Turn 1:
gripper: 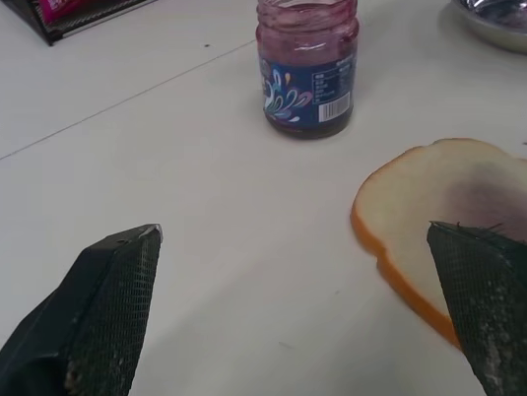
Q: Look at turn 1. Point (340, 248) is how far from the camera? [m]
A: 0.185
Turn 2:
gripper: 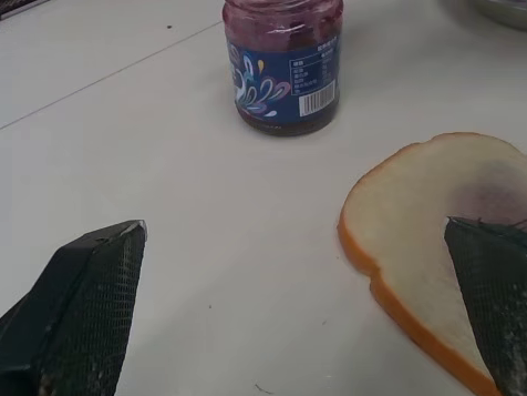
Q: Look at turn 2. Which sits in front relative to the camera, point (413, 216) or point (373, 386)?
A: point (373, 386)
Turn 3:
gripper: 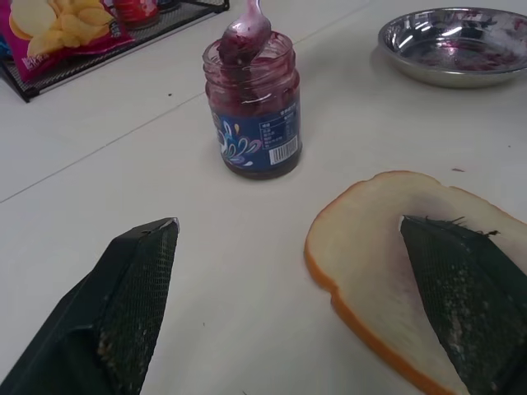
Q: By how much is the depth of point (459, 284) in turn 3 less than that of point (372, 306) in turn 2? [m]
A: 0.090
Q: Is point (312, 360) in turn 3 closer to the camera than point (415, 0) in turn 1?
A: yes
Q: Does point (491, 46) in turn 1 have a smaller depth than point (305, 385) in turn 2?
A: no
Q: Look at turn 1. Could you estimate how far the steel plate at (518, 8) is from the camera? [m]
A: 0.324
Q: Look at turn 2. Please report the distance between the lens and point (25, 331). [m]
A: 0.060
